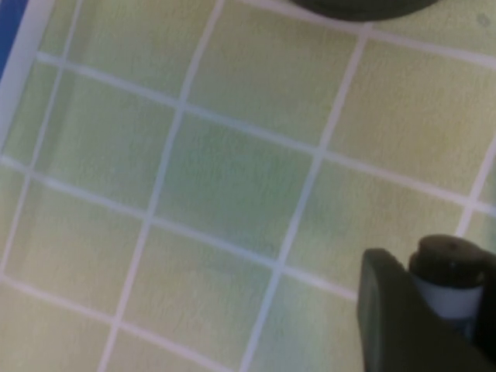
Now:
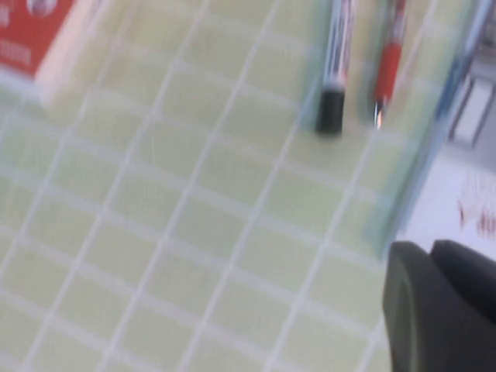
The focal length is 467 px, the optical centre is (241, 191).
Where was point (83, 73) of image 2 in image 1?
out of view
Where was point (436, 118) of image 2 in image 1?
out of view
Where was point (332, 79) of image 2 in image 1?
out of view
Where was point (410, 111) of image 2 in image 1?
out of view
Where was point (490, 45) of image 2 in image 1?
out of view
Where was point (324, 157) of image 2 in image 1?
out of view
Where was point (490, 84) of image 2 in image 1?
out of view
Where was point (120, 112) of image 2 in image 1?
out of view
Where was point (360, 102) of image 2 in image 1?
out of view
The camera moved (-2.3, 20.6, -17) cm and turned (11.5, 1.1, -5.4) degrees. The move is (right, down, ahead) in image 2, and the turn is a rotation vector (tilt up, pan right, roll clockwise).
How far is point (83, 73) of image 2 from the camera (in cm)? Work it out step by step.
Match in image 1: out of view, so can't triangulate
Depth by eye ≈ 33.9 cm
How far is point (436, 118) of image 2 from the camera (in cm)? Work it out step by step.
Match in image 1: out of view, so can't triangulate
Depth by eye ≈ 28.5 cm
